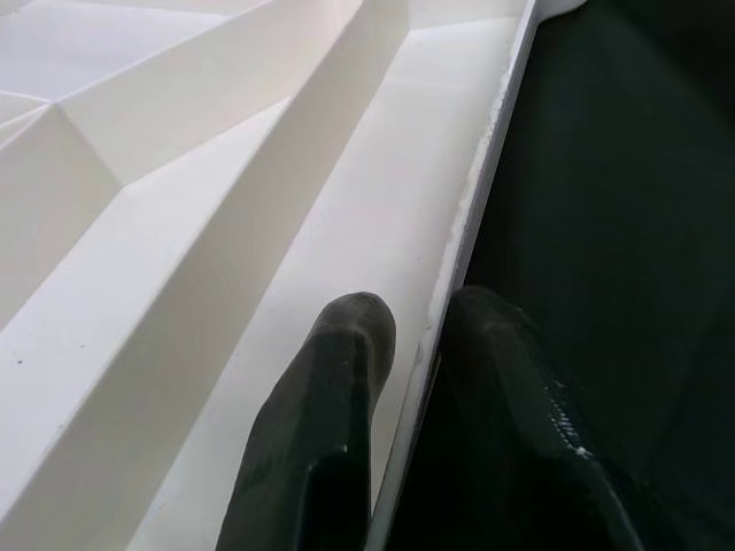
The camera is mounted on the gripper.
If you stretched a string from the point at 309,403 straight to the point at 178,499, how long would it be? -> 8 centimetres
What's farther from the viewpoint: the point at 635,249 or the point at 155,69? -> The point at 155,69
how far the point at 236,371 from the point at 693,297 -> 13 centimetres
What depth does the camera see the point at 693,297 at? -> 12 centimetres
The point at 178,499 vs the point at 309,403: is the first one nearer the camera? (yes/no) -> No
